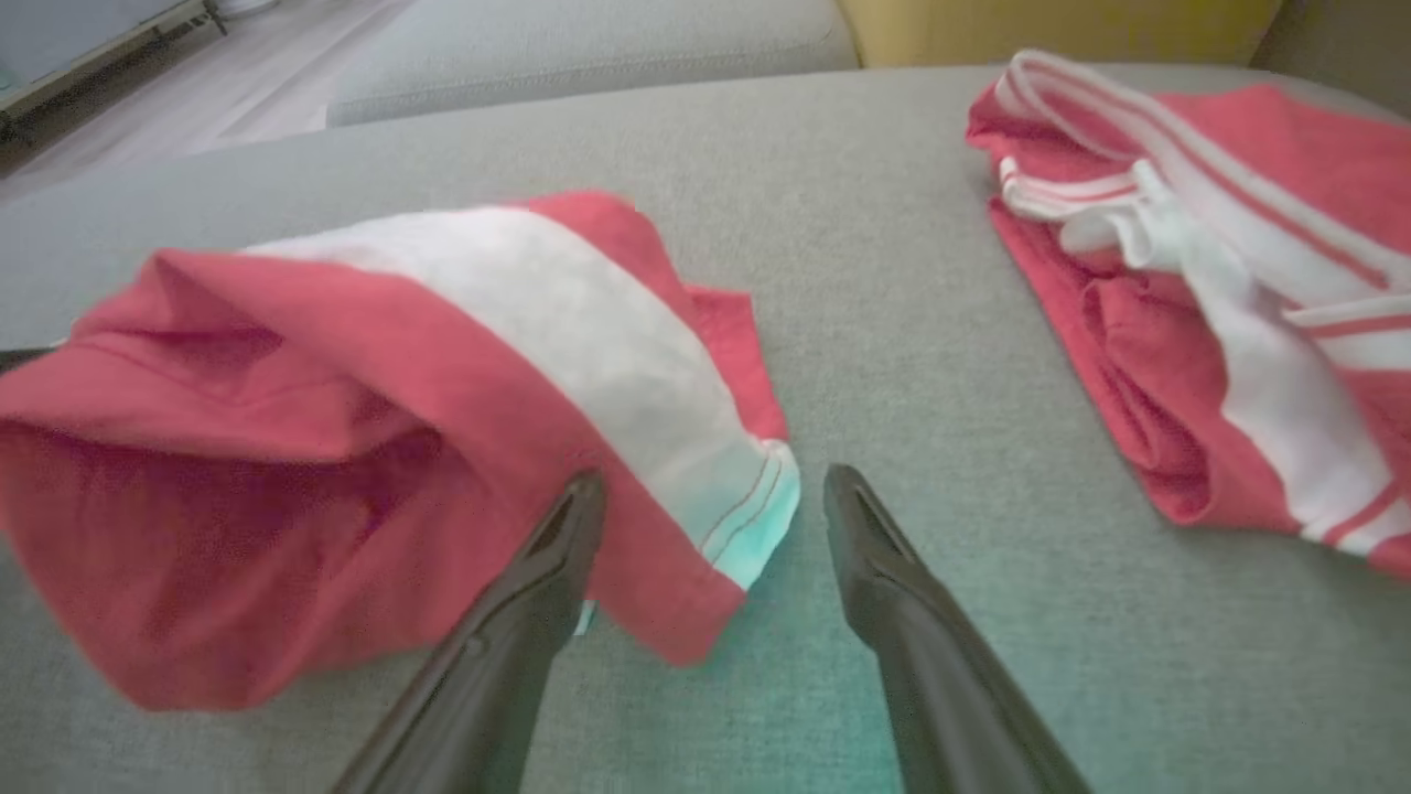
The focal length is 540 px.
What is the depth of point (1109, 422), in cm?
15.4
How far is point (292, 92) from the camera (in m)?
1.617
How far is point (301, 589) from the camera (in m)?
0.121
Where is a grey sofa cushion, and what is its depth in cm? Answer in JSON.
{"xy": [1203, 646], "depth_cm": 12.4}
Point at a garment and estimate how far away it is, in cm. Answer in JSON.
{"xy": [301, 431], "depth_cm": 10.2}
